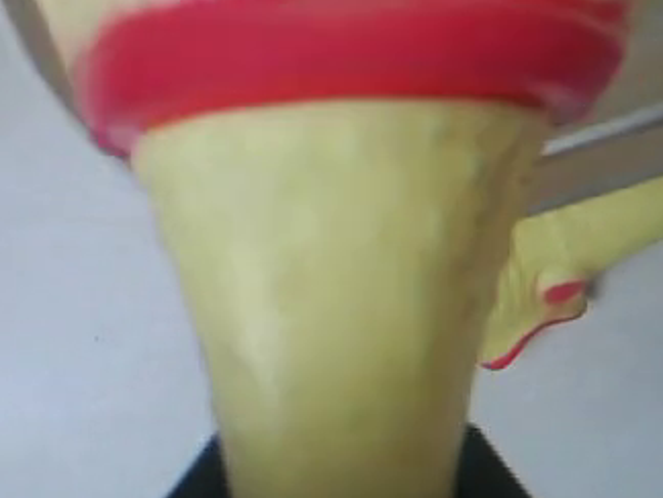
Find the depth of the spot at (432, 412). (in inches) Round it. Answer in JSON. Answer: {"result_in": 3}
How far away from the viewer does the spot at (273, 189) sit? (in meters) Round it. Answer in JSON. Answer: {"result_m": 0.08}
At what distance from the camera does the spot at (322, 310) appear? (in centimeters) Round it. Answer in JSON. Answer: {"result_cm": 8}
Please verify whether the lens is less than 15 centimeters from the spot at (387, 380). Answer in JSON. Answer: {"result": true}
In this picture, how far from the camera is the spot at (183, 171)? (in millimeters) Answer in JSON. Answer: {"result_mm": 84}
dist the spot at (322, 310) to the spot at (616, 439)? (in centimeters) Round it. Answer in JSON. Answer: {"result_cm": 23}
